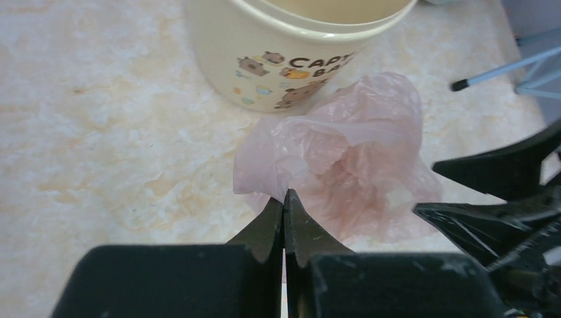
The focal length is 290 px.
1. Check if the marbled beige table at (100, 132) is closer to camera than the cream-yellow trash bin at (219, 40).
no
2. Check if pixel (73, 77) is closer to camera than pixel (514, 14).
yes
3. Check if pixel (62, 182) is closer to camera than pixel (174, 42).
yes
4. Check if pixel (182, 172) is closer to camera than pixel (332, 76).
no
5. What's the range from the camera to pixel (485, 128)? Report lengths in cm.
approximately 56.7 cm
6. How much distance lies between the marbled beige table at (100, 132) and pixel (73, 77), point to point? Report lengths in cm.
approximately 8.5 cm
